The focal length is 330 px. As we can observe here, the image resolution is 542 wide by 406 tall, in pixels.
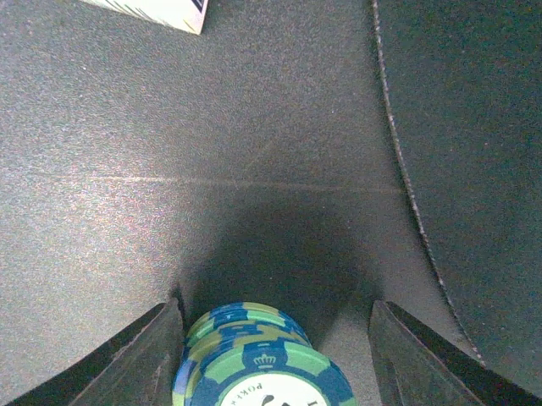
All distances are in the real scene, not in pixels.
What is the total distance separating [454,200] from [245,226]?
55 millimetres

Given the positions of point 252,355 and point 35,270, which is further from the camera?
point 35,270

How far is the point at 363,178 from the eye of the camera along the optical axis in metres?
0.085

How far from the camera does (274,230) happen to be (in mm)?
90

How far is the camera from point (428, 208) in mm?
86

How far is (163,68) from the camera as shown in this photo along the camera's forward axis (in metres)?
0.079

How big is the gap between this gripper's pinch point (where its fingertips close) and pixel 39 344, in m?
0.074

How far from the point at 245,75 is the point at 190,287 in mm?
59

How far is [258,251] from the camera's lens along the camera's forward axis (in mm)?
92

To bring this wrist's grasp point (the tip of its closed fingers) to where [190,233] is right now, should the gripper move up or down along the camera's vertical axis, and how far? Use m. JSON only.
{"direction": "up", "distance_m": 0.025}

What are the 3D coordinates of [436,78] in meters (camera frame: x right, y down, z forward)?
(0.040, -0.030, 0.077)

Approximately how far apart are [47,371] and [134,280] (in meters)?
0.046

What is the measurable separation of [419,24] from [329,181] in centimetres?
4.1

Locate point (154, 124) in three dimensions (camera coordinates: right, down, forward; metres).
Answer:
(-0.028, -0.020, 0.083)

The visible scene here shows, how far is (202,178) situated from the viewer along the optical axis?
0.283 ft

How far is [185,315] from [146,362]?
27mm

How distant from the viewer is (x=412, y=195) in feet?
0.279

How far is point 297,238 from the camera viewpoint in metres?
0.090

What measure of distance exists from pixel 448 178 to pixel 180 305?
0.266 ft

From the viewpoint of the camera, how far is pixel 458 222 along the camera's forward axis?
0.086 meters

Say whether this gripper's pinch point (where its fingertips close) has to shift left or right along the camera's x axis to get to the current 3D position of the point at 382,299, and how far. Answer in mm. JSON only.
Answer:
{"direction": "right", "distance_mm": 30}

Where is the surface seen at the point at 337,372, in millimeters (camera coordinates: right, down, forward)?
(16, 37, 73)

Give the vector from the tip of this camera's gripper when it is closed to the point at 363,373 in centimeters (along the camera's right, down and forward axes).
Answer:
(2.7, 1.9, 0.6)
